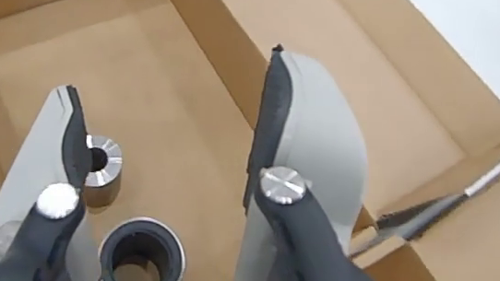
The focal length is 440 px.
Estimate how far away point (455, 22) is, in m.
1.32
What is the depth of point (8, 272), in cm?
7.4
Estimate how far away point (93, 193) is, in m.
0.30
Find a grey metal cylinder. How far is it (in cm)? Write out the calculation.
Pixel: (104, 178)
Edges: (101, 207), (106, 137)
Apparent span = √((106 − 101)² + (207 − 137)²) = 70 px
Real span ≈ 5.1 cm
Depth = focal length × real span / apparent span = 440 × 5.1 / 70 = 32.1 cm
